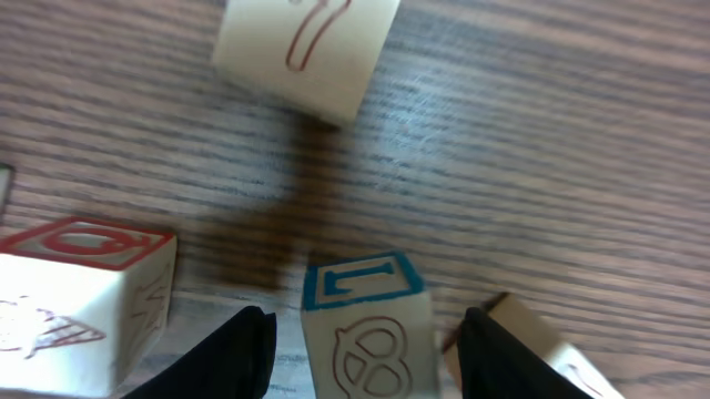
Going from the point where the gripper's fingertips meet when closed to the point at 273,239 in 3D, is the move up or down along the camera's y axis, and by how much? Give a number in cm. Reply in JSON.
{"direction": "up", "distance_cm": 2.2}

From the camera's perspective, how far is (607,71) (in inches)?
4.19

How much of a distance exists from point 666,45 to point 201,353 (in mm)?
148

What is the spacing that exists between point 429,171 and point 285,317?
2.48 inches

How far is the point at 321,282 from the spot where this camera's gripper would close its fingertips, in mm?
15

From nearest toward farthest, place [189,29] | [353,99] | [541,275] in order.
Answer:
[353,99]
[189,29]
[541,275]

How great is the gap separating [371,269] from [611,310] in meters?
0.09

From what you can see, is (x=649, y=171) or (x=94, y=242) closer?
(x=94, y=242)

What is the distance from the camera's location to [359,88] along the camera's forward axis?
0.07 metres

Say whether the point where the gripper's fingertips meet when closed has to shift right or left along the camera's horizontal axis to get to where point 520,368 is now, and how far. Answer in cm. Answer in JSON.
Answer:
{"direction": "right", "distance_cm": 3.0}

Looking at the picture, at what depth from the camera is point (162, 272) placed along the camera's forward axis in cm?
9.7

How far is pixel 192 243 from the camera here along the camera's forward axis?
10.5 centimetres

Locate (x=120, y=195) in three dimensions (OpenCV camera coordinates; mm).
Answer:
(-67, -1, 102)

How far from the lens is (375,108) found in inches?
4.06

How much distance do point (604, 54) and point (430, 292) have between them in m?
0.09

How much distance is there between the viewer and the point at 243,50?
6.9cm

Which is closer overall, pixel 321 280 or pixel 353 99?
pixel 353 99

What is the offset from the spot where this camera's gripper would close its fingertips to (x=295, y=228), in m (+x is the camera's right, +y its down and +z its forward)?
(-0.017, -0.025, 0.012)

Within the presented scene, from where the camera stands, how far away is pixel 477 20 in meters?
0.10

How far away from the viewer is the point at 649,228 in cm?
11.6

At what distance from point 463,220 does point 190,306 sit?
87 millimetres

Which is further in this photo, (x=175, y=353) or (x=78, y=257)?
(x=175, y=353)

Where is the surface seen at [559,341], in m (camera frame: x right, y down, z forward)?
(0.050, 0.035, 0.088)

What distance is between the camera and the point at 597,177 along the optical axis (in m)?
0.11

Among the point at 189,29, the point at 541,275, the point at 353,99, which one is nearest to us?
the point at 353,99

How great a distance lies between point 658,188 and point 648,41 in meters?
0.04

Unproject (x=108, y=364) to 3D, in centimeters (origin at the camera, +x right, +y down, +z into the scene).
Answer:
(-5.4, 3.6, 7.8)
